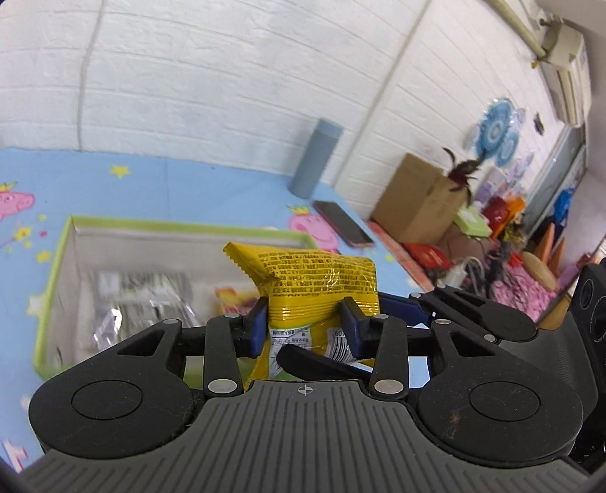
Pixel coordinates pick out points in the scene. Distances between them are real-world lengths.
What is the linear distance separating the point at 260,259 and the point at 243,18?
1.695 ft

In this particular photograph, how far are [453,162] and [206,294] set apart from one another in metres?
0.825

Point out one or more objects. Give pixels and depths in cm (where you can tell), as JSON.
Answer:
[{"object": "green box", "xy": [57, 273]}, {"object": "grey cylindrical bottle", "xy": [316, 157], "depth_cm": 60.4}, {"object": "phone", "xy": [343, 228], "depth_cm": 60.3}, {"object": "yellow snack packet", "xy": [318, 281], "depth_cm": 14.7}, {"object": "blue cartoon-print tablecloth", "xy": [171, 190], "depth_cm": 45.9}, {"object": "cardboard carton", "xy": [417, 201], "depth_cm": 81.3}]

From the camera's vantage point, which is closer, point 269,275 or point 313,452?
point 313,452

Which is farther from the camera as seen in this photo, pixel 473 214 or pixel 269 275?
pixel 473 214

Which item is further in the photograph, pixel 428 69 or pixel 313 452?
pixel 428 69

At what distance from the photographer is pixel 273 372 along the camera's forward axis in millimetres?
129

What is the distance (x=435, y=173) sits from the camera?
75.8cm

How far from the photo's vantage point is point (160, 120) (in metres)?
0.479

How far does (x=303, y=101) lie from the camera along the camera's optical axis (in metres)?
0.593

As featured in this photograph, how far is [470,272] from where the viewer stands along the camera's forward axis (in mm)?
770

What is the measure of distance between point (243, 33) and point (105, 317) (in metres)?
0.526

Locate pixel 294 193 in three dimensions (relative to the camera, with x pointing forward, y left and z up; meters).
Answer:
(0.649, 0.033, 0.101)

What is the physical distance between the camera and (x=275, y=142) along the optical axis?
24.99 inches

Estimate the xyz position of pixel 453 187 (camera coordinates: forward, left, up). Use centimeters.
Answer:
(72.1, -41.0, 14.1)

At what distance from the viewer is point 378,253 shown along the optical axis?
1.927 feet

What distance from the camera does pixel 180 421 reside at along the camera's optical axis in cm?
4.6

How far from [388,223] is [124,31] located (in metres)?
0.890
